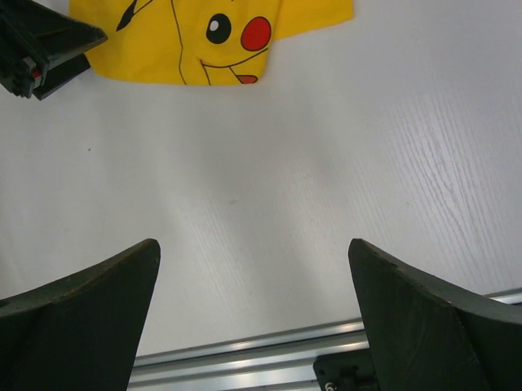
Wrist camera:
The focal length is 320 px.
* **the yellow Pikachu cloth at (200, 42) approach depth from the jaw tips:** 11.1in
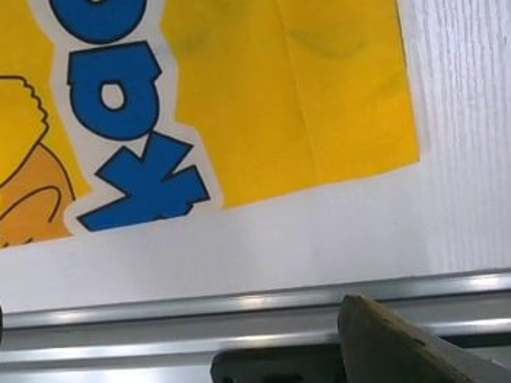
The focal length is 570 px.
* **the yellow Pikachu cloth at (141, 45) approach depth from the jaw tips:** 5.5in
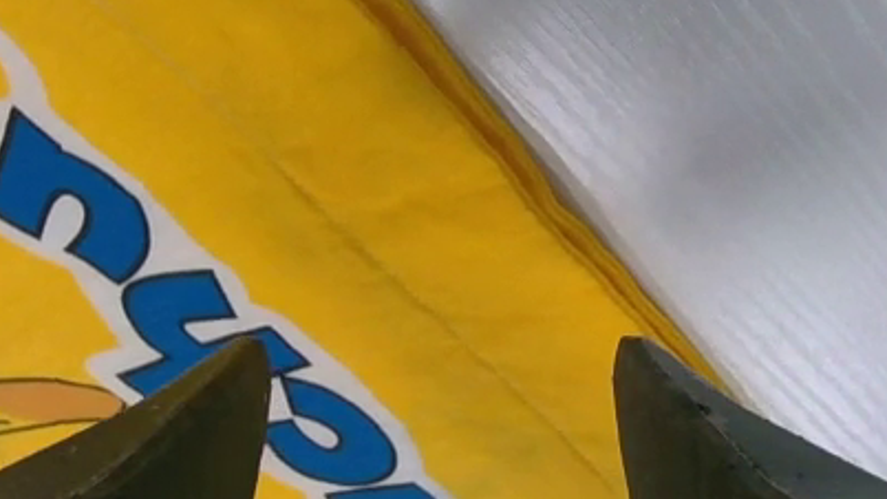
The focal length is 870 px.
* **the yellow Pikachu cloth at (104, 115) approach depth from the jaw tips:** 2.4in
